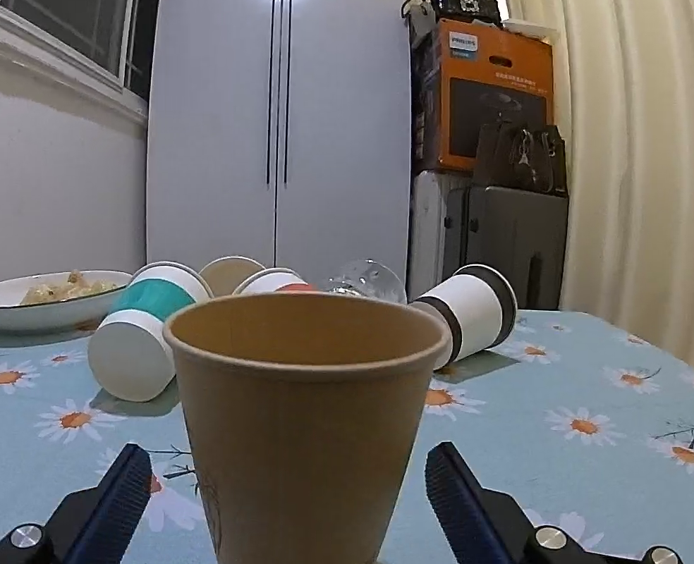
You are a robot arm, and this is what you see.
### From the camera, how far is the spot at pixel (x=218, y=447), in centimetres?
8.6 centimetres

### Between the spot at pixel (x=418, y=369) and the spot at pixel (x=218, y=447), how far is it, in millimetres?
46 millimetres

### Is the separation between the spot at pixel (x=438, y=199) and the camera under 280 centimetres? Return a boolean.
True

